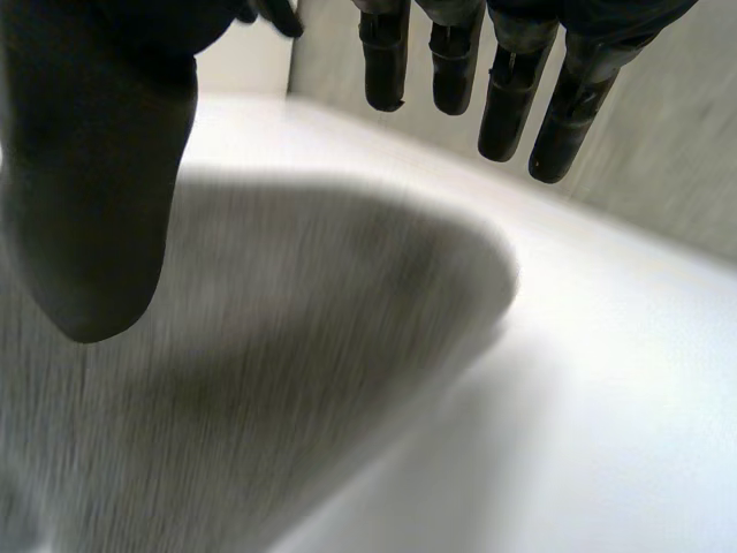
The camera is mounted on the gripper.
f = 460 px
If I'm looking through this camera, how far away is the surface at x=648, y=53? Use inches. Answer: It's about 20.3 in away.
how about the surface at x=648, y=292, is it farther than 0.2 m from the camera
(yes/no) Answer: yes
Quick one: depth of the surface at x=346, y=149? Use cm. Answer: Its depth is about 63.0 cm.
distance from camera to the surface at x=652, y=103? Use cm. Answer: 52.5 cm from the camera.
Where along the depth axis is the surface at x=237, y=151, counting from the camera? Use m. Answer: Maybe 0.531 m.
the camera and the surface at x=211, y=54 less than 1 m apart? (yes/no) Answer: yes
